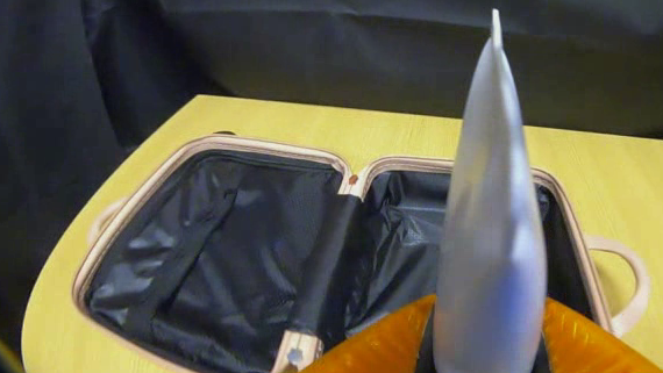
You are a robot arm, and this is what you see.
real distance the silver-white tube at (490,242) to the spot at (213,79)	0.699 meters
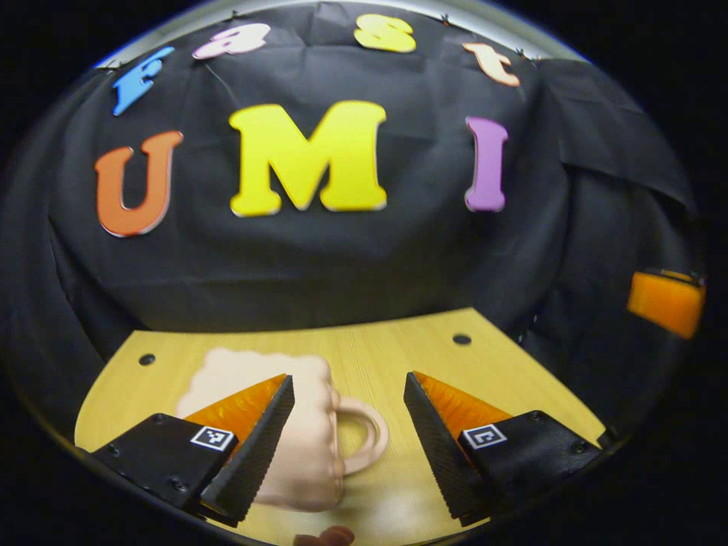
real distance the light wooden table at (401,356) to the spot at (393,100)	0.693 meters
